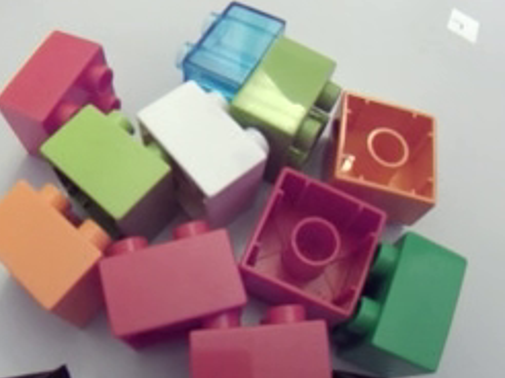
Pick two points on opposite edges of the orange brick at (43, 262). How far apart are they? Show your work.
Actual size ~ 2.0 cm
Edges: (23, 285), (78, 224)
Apparent size = sqrt((78 - 23)**2 + (285 - 224)**2) = 82 px
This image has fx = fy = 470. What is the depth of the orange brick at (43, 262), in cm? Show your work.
Distance = focal length * actual size / apparent size = 470 * 2.0 / 82 = 11.5 cm
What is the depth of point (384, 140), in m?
0.129
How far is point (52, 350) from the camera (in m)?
0.133
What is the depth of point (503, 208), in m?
0.143
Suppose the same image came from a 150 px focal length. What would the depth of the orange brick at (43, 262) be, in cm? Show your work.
Distance = focal length * actual size / apparent size = 150 * 2.0 / 82 = 3.7 cm
